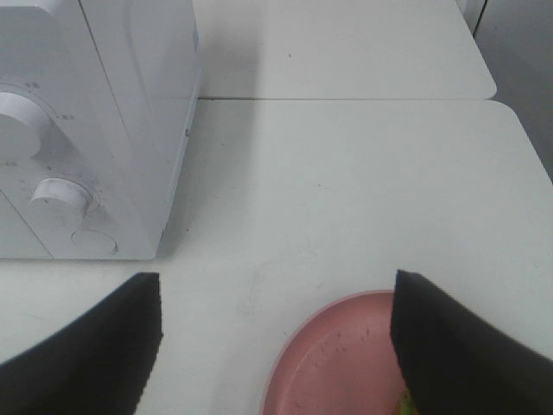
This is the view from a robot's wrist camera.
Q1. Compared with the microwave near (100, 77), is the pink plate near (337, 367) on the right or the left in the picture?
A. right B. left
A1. A. right

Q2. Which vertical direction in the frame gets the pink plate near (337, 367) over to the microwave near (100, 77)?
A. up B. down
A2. A. up

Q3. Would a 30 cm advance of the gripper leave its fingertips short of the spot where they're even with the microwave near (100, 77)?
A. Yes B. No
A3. B. No

